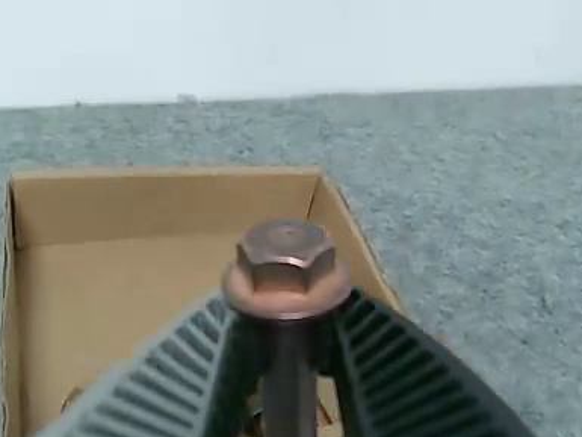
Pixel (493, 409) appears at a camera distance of 3.3 inches.
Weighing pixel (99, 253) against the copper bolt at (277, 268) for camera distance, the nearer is the copper bolt at (277, 268).
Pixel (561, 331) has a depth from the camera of 14.6 inches.
